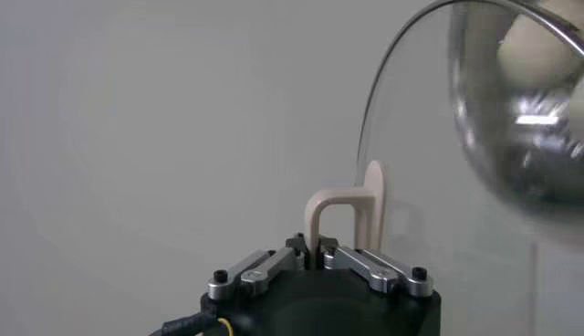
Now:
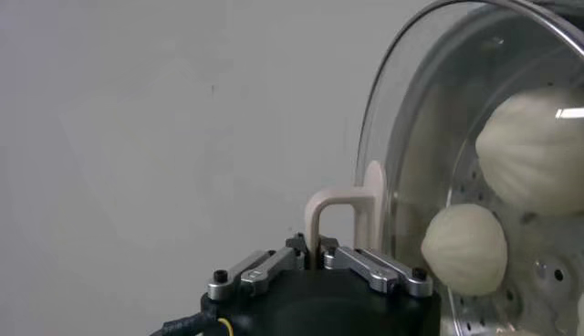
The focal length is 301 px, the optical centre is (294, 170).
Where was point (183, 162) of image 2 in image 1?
[250, 70]
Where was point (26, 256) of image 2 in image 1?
[122, 175]
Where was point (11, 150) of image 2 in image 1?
[101, 81]
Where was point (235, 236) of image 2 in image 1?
[303, 133]
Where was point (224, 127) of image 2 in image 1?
[284, 30]
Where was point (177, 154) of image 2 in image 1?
[243, 63]
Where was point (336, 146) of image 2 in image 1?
[391, 33]
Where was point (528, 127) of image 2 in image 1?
out of view
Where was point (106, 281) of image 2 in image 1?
[190, 190]
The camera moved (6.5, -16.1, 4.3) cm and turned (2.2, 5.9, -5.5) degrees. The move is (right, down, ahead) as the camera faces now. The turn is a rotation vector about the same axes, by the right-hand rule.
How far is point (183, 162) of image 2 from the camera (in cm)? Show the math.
Same point in image 1: (250, 70)
Lens distortion: small
Without the rotation = (250, 70) rotated by (-2.2, -5.9, 5.5) degrees = (228, 76)
Parallax in y = 76 − 162 = -86 px
Pixels from centre = 76 − 170 = -94 px
Depth = (focal length × move down − pixels from centre × move ahead) ÷ parallax = (301 × (-16.1) − (-94) × 4.3) ÷ (-86) = (-4846.1 − (-404.2)) ÷ (-86) = -4441.9 ÷ (-86) = 51.6 cm
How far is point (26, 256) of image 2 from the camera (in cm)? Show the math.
Same point in image 1: (122, 175)
Lens distortion: small
Without the rotation = (122, 175) rotated by (-2.2, -5.9, 5.5) degrees = (78, 168)
Parallax in y = 168 − 256 = -88 px
Pixels from centre = 168 − 170 = -2 px
Depth = (focal length × move down − pixels from centre × move ahead) ÷ parallax = (301 × (-16.1) − (-2) × 4.3) ÷ (-88) = (-4846.1 − (-8.6)) ÷ (-88) = -4837.5 ÷ (-88) = 55.0 cm
